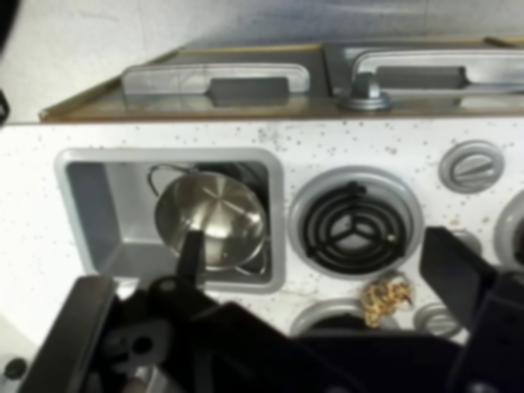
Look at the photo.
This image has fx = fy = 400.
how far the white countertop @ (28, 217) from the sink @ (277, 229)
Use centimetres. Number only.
30.0
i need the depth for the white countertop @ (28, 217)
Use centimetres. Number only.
47.2
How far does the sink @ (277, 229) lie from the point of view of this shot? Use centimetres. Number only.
43.3
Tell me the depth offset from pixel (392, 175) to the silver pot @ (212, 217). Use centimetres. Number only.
6.9
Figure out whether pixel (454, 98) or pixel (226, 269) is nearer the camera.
pixel (454, 98)
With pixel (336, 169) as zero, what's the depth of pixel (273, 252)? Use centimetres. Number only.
6.7
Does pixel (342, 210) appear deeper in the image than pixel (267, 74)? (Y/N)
N
